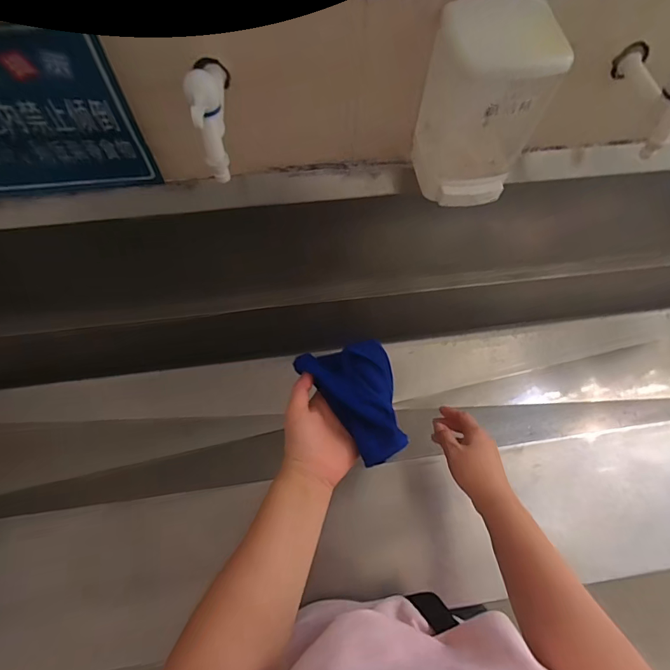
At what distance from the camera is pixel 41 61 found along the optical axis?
39.2 centimetres

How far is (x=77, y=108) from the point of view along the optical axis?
432 millimetres

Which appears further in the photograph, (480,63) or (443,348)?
(443,348)

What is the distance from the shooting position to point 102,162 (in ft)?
1.62

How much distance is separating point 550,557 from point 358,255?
57.7 centimetres

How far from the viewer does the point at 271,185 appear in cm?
57.4

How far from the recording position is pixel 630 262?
2.933 ft

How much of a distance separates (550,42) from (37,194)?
2.055 feet

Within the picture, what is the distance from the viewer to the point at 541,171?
656mm

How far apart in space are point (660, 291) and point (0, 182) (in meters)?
1.21

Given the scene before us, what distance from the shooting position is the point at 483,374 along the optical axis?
957 millimetres

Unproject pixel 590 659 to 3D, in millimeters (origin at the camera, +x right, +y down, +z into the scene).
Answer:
(210, 267, 336)

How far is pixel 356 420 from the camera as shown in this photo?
450 millimetres

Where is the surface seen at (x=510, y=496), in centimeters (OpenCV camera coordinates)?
(18.7, 17.2, 43.4)

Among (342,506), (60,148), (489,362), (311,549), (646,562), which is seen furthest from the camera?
(489,362)

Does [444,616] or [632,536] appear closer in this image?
[444,616]

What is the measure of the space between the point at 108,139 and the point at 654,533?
0.90 metres

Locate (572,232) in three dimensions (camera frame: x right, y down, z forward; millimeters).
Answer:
(519, -223, 894)

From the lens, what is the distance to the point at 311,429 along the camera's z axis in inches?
17.20

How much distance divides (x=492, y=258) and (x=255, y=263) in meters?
0.51

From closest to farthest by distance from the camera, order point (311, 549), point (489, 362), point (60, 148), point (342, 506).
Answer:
point (311, 549)
point (60, 148)
point (342, 506)
point (489, 362)

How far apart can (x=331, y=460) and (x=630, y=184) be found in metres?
0.84
